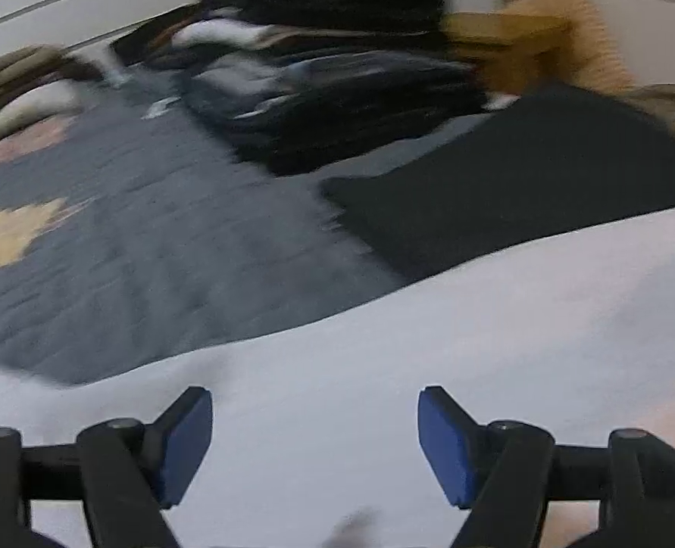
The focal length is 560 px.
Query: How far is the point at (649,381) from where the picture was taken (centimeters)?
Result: 20.4 cm
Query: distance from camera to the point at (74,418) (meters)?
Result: 0.264 m
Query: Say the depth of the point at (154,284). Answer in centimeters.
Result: 45.1 cm
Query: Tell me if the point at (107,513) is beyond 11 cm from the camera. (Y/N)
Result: N
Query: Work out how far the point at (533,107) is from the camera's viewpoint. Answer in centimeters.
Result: 48.5 cm
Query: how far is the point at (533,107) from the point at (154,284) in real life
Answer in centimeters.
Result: 37.4 cm
